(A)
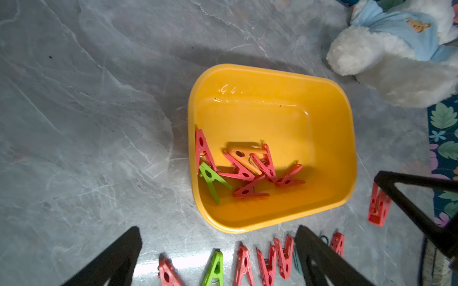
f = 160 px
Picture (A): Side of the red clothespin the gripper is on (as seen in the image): left
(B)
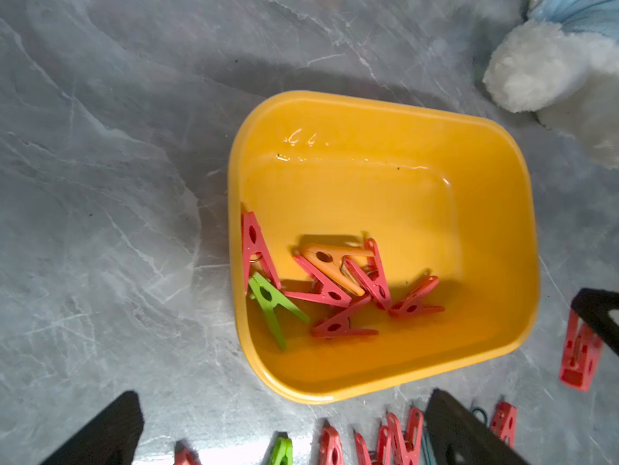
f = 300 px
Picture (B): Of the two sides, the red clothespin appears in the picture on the right.
